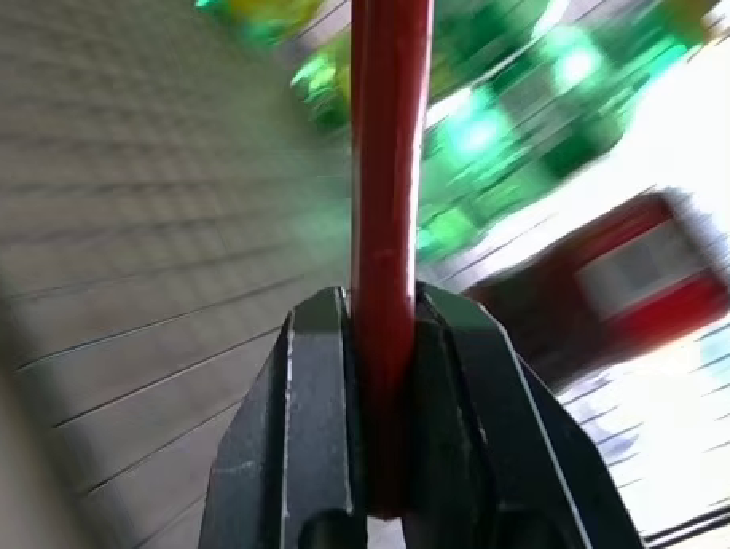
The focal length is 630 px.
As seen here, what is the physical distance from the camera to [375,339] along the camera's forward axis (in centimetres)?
7.6

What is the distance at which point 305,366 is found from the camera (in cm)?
7.4

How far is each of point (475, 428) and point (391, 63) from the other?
4.2 cm

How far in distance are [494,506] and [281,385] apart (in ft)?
0.084

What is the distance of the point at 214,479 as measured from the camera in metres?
0.063

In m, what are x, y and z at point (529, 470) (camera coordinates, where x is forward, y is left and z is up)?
(0.064, -0.016, -0.019)

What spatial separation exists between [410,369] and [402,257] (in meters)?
0.015

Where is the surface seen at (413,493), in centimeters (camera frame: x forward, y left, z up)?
(7.6, -0.6, -2.6)

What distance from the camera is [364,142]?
0.074 meters

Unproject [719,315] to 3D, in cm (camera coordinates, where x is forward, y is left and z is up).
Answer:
(26.9, -14.4, -1.6)

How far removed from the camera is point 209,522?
0.198ft

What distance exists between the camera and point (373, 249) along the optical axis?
7.2 centimetres

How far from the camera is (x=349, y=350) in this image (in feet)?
0.258

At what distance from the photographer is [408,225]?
73 millimetres

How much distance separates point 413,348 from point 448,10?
246 mm

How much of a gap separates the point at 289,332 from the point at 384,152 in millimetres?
25

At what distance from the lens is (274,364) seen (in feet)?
0.245
